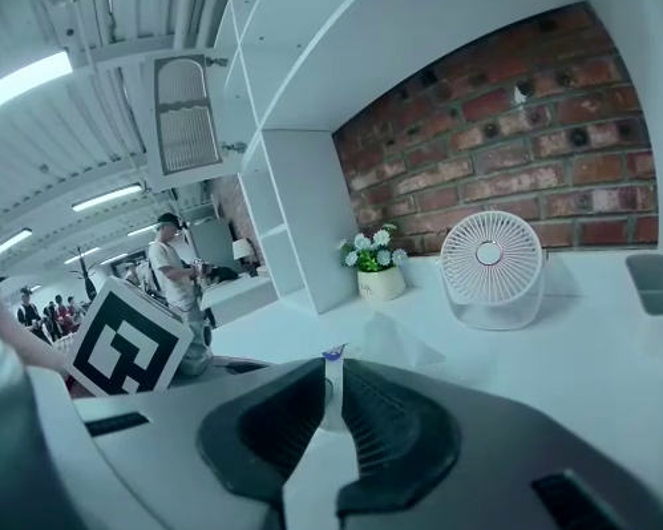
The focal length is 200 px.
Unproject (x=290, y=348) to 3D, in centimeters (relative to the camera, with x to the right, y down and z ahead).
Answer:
(-9.1, 18.4, 42.1)

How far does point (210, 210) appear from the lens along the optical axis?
3.11 metres

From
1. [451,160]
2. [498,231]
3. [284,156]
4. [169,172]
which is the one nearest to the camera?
[498,231]

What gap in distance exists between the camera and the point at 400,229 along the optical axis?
589 millimetres

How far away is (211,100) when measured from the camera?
0.58 meters

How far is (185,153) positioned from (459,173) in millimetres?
841

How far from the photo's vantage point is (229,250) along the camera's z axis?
2.45 metres

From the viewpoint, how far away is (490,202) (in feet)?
1.20

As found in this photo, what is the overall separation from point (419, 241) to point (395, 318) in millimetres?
262

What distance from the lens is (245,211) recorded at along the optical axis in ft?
6.10

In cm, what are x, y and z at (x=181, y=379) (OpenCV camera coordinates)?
(-9.5, 7.2, 10.1)

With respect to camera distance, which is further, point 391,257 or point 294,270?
point 294,270

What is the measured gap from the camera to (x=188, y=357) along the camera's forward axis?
11.1cm

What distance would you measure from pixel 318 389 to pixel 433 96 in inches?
23.33

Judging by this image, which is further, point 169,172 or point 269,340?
point 169,172

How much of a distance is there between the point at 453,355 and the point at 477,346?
0.04 metres

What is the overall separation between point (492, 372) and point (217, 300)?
4.507ft

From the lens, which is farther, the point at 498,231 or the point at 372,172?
the point at 372,172

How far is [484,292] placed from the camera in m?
0.24

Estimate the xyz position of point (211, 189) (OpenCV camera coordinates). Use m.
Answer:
(-2.059, -1.296, 3.074)

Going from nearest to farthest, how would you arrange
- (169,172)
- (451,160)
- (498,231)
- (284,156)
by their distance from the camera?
(498,231), (451,160), (284,156), (169,172)

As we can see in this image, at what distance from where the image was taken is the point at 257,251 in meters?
1.93

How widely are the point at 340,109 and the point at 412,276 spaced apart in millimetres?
477
